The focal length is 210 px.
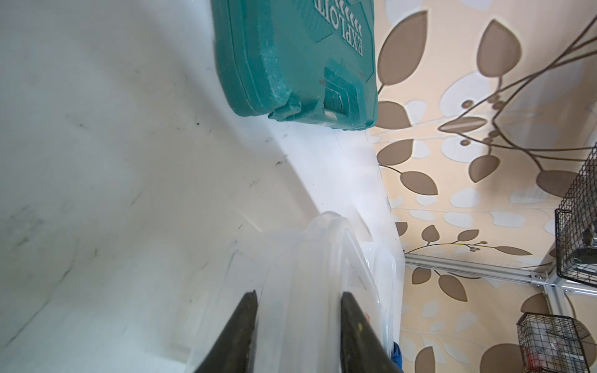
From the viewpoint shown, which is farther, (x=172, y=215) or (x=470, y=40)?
(x=470, y=40)

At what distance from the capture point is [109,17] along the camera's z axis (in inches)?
4.05

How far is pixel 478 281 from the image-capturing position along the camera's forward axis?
740 mm

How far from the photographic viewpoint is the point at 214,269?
0.484 feet

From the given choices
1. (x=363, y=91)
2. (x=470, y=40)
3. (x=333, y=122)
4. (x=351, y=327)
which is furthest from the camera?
(x=470, y=40)

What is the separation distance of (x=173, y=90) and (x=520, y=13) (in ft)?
1.466

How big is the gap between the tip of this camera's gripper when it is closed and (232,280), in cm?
8.1

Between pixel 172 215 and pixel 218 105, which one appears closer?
pixel 172 215

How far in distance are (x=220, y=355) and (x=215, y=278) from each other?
0.315ft

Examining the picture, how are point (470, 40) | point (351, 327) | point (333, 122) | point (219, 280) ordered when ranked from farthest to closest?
1. point (470, 40)
2. point (333, 122)
3. point (219, 280)
4. point (351, 327)

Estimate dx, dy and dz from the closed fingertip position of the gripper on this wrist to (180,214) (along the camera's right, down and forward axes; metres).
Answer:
(-0.073, -0.034, 0.034)

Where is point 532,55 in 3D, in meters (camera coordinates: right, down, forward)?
(0.350, -0.184, 0.310)

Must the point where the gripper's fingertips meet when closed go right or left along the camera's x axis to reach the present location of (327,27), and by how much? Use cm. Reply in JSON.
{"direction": "right", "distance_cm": 2.6}

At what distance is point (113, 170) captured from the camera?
0.339ft

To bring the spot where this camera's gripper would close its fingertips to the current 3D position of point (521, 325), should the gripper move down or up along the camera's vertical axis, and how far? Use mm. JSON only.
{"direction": "down", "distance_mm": 311}

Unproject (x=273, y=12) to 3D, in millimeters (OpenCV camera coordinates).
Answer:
(-15, -97, 124)

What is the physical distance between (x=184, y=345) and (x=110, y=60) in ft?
0.512

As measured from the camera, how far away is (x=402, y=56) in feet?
1.207

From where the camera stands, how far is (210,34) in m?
0.149

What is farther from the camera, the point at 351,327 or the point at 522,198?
the point at 522,198

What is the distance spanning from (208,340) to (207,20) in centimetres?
20.8

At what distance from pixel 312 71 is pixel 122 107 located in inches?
4.84

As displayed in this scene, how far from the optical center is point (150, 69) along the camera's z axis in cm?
11.7

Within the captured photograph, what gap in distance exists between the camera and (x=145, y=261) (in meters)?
0.114

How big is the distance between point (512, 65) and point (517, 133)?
0.437 ft

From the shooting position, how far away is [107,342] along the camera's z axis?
0.330ft

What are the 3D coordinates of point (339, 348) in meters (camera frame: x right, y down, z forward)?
(0.016, 0.059, 0.082)
